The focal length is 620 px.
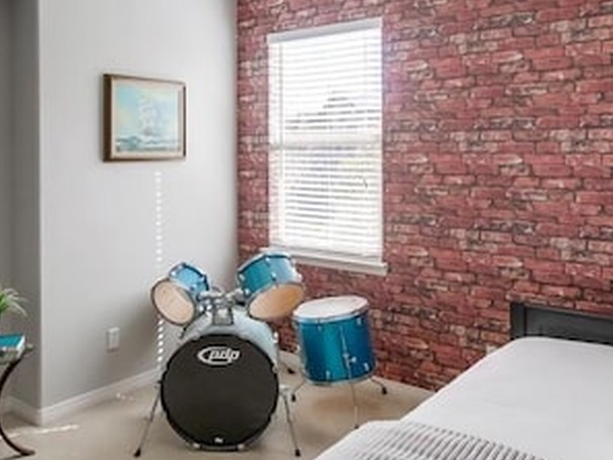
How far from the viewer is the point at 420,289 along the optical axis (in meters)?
3.83

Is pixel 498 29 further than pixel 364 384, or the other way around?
pixel 364 384

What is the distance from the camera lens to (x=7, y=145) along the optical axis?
3481 millimetres

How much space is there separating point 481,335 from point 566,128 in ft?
4.04

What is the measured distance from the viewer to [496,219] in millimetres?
3491

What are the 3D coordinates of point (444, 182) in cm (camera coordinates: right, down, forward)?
(80, -29, 366)

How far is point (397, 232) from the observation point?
388 centimetres

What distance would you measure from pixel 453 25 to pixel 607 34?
81 cm

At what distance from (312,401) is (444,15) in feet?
7.92

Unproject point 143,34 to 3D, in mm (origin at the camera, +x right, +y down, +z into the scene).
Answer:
(-1051, -1263, 3794)

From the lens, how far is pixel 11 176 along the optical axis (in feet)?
11.5

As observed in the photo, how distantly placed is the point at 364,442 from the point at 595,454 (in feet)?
2.18

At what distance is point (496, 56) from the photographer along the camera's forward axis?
11.1ft

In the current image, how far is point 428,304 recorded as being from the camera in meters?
3.80

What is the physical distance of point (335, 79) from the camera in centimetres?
409

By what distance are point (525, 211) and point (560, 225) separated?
188 millimetres

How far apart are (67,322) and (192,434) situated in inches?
40.2

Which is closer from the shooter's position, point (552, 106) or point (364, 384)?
point (552, 106)

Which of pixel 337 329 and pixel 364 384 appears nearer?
pixel 337 329

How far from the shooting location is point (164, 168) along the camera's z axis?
13.3 feet

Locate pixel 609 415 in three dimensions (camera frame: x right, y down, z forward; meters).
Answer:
(1.00, 0.60, 2.19)
